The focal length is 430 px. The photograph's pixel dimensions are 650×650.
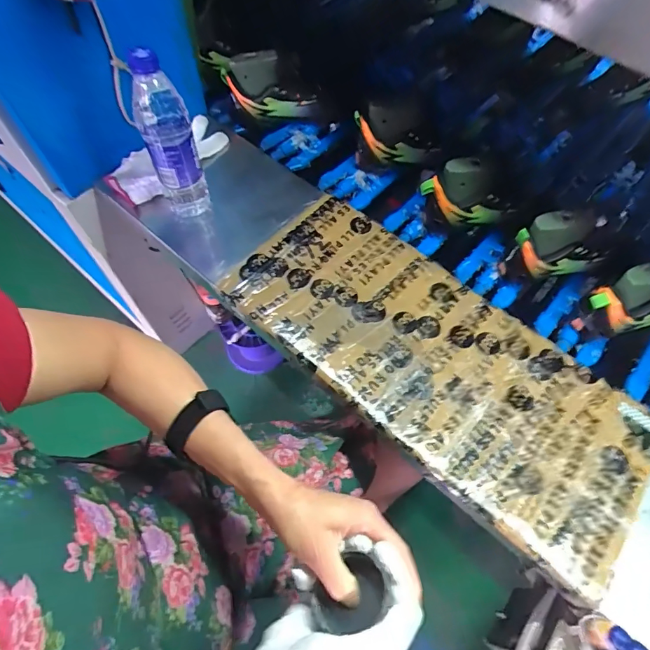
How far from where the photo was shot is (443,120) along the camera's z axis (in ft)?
2.358

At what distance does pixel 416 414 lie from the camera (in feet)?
1.724

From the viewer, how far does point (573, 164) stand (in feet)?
2.605

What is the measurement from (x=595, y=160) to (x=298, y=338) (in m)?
0.678

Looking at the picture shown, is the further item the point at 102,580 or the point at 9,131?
the point at 9,131

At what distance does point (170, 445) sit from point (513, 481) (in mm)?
375

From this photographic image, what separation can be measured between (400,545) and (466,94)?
95.2cm

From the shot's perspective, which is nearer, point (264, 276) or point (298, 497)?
point (298, 497)

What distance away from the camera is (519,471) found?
0.500 metres

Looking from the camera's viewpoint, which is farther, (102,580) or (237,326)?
(237,326)

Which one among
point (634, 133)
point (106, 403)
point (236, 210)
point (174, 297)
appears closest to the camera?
point (236, 210)

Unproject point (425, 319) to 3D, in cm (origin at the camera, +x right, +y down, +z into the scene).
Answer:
(13.6, -0.8, 58.9)

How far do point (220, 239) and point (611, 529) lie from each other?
63.3 cm

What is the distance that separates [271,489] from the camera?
36.4 centimetres

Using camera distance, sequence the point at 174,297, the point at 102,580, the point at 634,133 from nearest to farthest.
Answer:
the point at 102,580, the point at 634,133, the point at 174,297

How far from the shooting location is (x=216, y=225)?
67.5cm

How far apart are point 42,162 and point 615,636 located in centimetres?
90.2

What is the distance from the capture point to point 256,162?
72.1 centimetres

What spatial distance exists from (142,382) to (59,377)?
0.223 feet

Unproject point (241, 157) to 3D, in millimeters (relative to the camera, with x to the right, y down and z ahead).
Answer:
(-140, -281, 731)

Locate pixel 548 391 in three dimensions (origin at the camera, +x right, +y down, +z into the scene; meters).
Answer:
(0.280, 0.083, 0.545)

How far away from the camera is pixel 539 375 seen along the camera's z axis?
55.6 centimetres

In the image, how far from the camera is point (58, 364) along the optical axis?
0.344 meters
